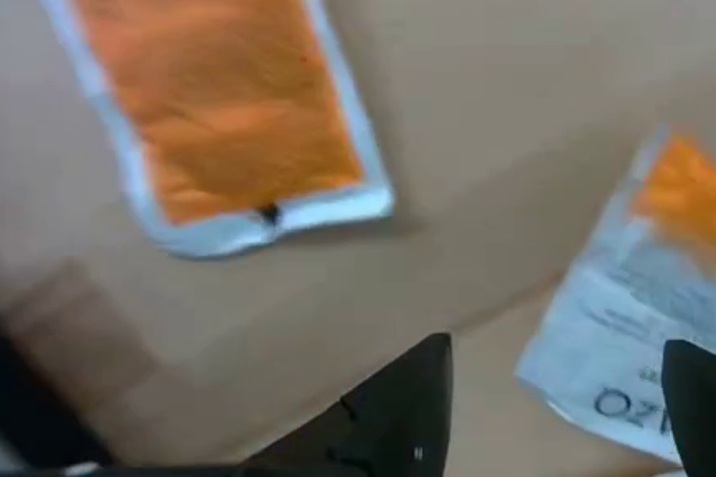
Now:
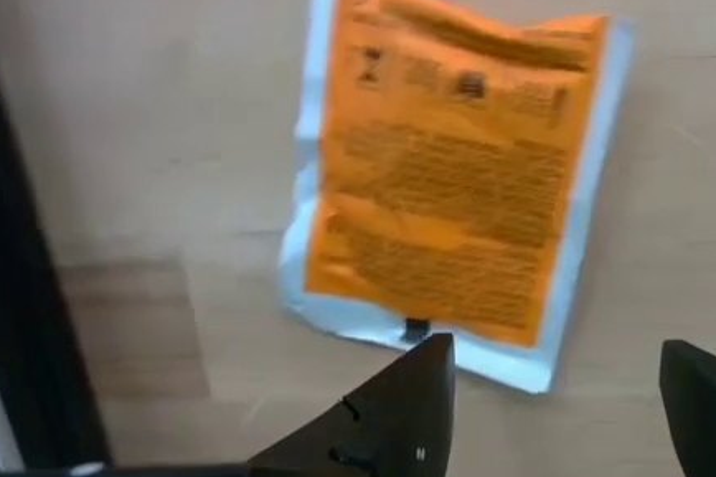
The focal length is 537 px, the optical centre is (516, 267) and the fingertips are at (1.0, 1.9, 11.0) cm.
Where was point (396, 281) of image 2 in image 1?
[233, 180]
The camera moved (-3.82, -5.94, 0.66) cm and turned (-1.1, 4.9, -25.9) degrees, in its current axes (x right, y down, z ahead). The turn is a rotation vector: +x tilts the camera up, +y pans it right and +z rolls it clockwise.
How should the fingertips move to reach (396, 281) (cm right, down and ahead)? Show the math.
Same point in image 1: (233, 180)
Lens distortion: small
Without the rotation = (233, 180) rotated by (1.1, -4.9, 25.9) degrees = (245, 34)
Shift in y = 34 - 281 = -247 px
Pixels from centre = 34 - 267 = -233 px
Depth = (focal length * move down - pixels from centre * move ahead) / shift = (537 * (-5.94) - (-233) * 0.66) / (-247) = (-3189.78 - (-153.78)) / (-247) = -3036 / (-247) = 12.3 cm
Right of the camera = (x - centre x) * depth / focal length = (396 - 516) * 12.3 / 537 = -2.7 cm
Down from the camera = (y - centre y) * depth / focal length = (281 - 267) * 12.3 / 537 = 0.3 cm
From the fingertips = (right, down, depth) - fingertips = (-2.7, 0.3, 12.3) - (1.0, 1.9, 11.0) = (-3.7, -1.6, 1.3) cm
If I closed now, would that point be between the fingertips? no
